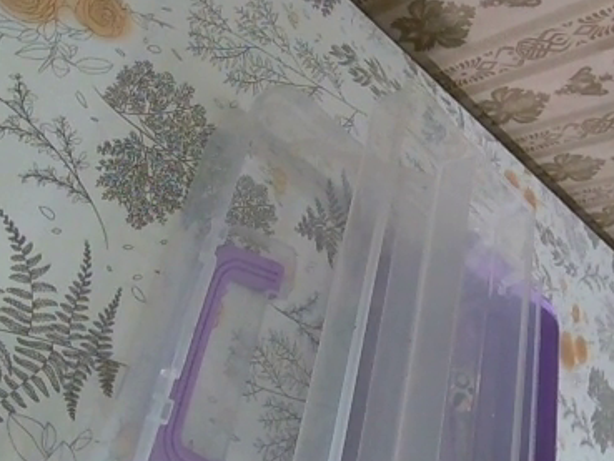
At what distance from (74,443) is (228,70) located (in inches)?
8.70

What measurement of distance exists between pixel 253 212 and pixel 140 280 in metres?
0.089

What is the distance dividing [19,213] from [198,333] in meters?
0.111

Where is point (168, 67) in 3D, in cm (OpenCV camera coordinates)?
(-7.7, -9.0, 35.2)

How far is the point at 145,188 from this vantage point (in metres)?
0.329

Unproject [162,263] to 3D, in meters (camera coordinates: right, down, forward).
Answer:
(-0.074, 0.017, 0.331)

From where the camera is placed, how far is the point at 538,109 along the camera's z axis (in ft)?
2.078

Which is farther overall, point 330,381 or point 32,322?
point 32,322

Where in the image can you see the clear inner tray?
(413, 320)

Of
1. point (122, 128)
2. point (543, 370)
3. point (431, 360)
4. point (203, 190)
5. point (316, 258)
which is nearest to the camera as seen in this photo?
point (431, 360)

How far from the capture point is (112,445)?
0.298 m

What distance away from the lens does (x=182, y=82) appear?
0.358 m

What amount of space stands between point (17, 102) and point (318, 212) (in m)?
0.203

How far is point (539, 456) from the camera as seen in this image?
46.7cm

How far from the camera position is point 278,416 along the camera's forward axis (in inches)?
14.76

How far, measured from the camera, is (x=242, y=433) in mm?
354

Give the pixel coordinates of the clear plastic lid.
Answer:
(213, 386)

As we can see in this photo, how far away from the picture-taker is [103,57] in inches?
12.68

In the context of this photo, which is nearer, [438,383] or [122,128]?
[438,383]
